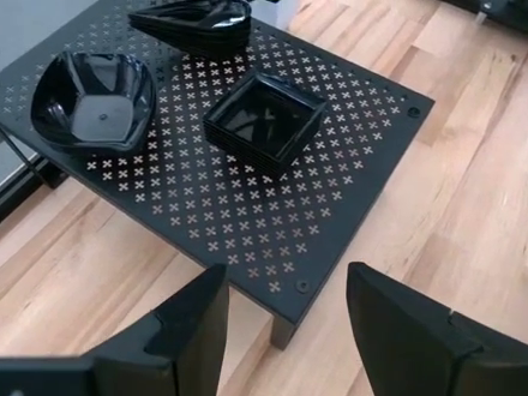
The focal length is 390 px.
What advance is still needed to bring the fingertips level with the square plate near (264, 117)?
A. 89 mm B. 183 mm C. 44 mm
B. 183 mm
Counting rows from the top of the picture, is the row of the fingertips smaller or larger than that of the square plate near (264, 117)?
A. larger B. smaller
A. larger
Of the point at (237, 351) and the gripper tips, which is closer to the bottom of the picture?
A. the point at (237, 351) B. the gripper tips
A. the point at (237, 351)
